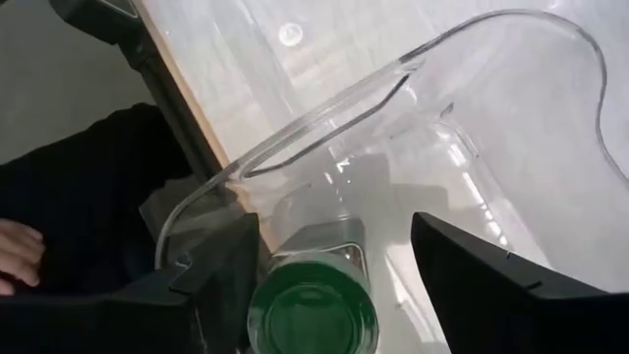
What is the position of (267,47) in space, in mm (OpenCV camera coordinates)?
(-31, -90, 223)

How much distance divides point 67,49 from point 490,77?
1174 mm

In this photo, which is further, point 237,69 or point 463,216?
point 237,69

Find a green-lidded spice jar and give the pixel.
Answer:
(314, 317)

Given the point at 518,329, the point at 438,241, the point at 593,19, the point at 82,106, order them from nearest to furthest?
the point at 518,329, the point at 438,241, the point at 593,19, the point at 82,106

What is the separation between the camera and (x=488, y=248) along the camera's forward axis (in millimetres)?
78

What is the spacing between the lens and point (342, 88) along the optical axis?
215mm

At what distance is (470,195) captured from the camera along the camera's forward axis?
0.205m

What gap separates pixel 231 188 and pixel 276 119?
58mm

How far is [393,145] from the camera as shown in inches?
8.30

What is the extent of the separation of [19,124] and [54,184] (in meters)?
0.858

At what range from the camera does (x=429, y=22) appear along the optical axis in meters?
0.207

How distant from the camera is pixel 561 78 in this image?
19.9cm

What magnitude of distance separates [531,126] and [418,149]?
73mm

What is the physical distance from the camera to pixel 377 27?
8.32 inches

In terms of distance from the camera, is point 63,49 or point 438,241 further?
point 63,49

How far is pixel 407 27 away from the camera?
0.209 m

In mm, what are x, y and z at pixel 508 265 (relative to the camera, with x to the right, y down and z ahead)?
(42, 19, 68)
